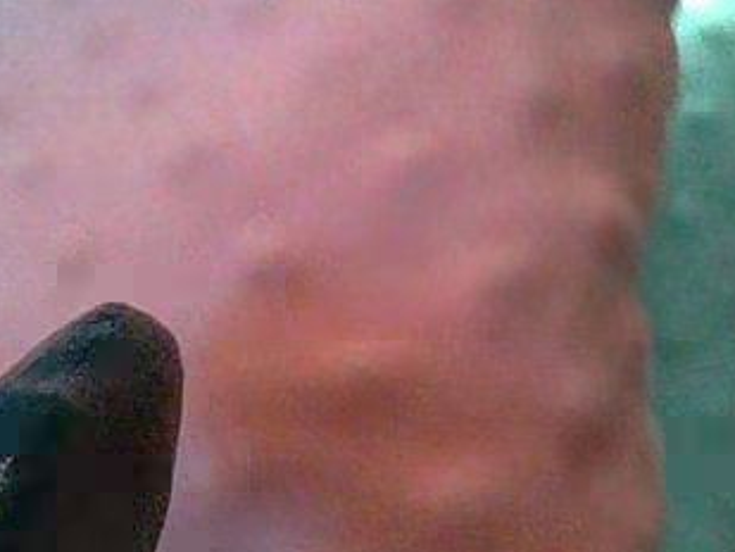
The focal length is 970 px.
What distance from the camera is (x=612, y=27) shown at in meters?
0.159

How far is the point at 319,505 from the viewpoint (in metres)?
0.123

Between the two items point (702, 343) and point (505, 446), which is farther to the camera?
point (702, 343)

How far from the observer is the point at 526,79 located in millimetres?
151

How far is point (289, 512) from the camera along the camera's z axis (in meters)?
0.123

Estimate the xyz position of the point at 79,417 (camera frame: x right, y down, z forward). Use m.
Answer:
(-0.023, 0.012, 0.078)

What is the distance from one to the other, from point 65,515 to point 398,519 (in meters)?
0.056

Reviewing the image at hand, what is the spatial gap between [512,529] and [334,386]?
0.099ft

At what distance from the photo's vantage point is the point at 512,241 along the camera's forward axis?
0.447 ft

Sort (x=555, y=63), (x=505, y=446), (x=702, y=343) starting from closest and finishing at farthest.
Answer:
(x=505, y=446), (x=555, y=63), (x=702, y=343)

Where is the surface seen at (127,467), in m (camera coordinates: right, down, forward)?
(-0.021, 0.017, 0.087)

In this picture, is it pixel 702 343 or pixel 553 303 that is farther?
pixel 702 343

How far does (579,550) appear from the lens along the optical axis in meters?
0.121

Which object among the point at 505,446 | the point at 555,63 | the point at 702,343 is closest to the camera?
the point at 505,446

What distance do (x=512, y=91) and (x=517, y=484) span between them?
2.47 inches

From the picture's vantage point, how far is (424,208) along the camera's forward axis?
14.2cm

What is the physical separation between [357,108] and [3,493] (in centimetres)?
9.8

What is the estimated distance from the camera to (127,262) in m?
0.149

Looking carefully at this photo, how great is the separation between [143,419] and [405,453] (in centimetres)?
4.3

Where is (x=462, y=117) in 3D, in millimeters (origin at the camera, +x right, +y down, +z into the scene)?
(15, -24, 149)

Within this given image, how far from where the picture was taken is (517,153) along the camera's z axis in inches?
5.68

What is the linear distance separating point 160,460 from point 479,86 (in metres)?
0.082
